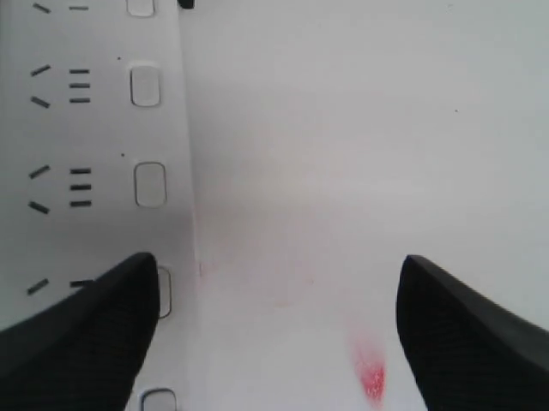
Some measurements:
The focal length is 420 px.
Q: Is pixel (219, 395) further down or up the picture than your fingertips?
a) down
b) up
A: a
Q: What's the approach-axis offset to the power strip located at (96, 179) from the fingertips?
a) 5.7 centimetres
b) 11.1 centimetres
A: a
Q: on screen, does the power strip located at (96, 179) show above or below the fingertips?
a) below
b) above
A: b
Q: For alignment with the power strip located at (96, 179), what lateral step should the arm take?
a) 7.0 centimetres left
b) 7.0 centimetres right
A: a
